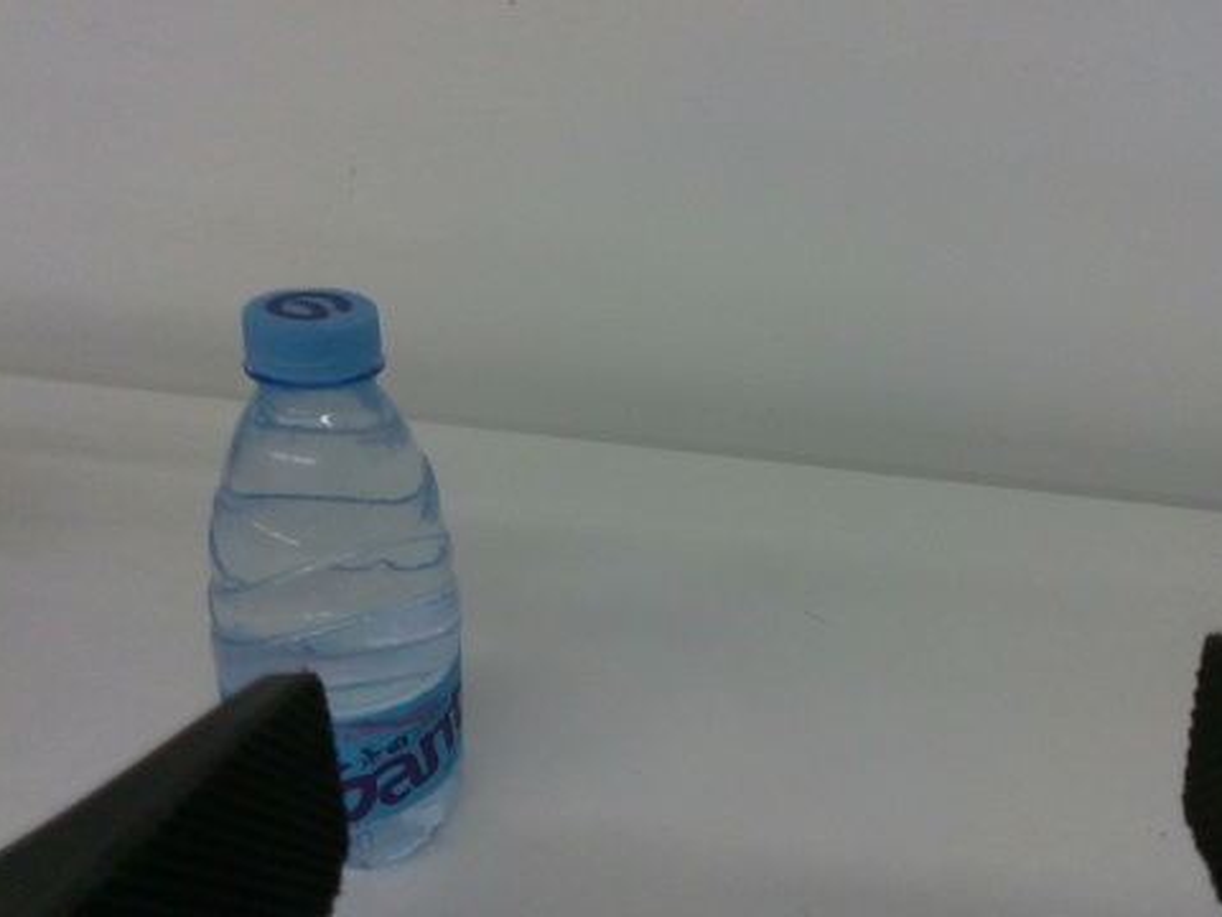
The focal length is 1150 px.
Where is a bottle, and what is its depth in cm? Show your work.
Position in the image: (334, 602)
Edge pixels: (212, 581), (453, 577)
Span in pixels = √((453 - 212)² + (581 - 577)²) = 241 px
Real span ≈ 6.1 cm
Depth = focal length × real span / span in pixels = 1150 × 6.1 / 241 = 29.1 cm
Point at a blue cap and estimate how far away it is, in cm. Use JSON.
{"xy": [311, 342], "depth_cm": 26.9}
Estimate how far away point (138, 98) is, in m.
0.592
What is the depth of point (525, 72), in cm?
57.1
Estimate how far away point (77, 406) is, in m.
0.579
